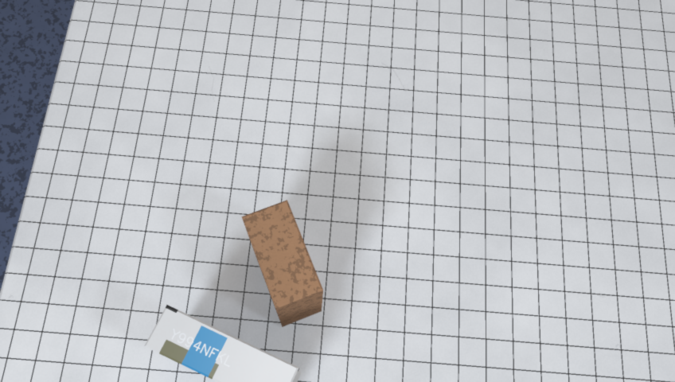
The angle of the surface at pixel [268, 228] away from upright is 90°.
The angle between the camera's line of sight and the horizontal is 70°.
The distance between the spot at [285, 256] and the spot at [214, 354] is 54 mm.
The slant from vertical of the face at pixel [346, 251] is 90°.
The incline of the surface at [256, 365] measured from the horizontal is 0°.
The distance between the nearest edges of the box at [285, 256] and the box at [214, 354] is 18 mm.
